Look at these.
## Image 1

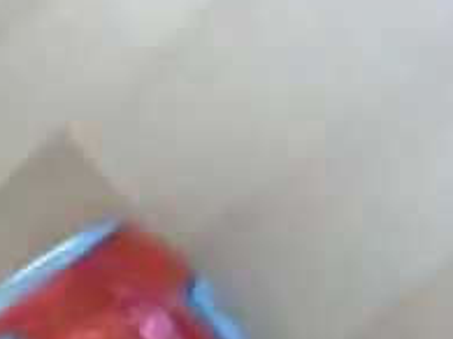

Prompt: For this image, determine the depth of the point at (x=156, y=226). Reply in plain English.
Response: Around 8.6 inches.

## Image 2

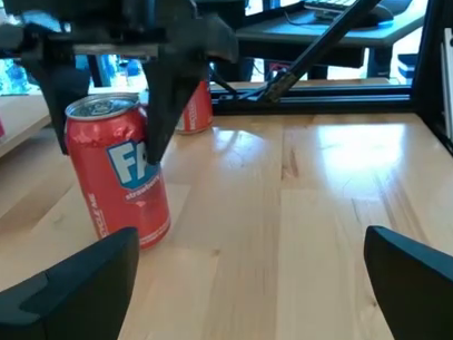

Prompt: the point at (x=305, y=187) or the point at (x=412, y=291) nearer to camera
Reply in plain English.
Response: The nearer one is the point at (x=412, y=291).

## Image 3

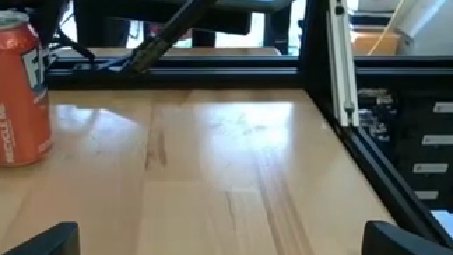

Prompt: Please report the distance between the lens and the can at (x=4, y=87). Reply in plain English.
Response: It's 13.4 inches away.

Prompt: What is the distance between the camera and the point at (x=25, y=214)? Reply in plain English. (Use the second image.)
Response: About 14.4 inches.

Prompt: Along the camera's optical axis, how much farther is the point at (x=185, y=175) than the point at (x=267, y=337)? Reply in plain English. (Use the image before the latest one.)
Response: by 7.4 inches

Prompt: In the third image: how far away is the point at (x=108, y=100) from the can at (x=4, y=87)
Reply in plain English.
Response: Estimated: 7.3 inches.

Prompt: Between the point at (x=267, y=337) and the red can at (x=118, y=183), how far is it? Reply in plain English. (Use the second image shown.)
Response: They're about 5.7 inches apart.

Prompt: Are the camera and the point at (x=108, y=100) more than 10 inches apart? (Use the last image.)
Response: Yes

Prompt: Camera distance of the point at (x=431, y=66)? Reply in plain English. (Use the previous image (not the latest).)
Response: The camera is 19.3 inches from the point at (x=431, y=66).

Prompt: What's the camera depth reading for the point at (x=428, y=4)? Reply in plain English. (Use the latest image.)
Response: The camera is 125.9 inches from the point at (x=428, y=4).

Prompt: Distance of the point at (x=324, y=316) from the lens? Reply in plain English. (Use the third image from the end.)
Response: It's 8.8 inches away.

